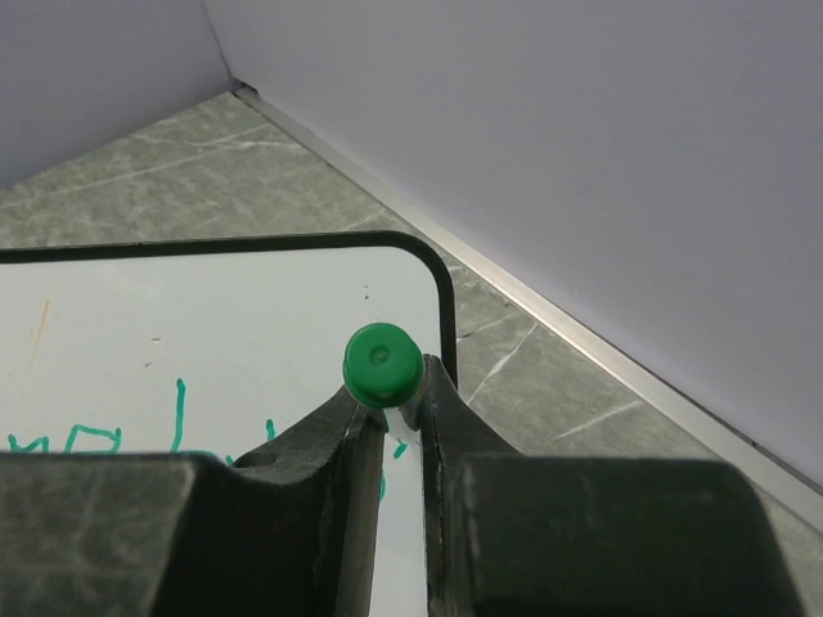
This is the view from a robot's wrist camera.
To grasp the green cap seen at column 381, row 360, what opening width is needed?
Answer:
Just about 0.014 metres.
If you stretched a string from the whiteboard seen at column 181, row 346 straight to the green cap seen at column 381, row 360, how long would it be?
Answer:
Best guess: 0.134 metres.
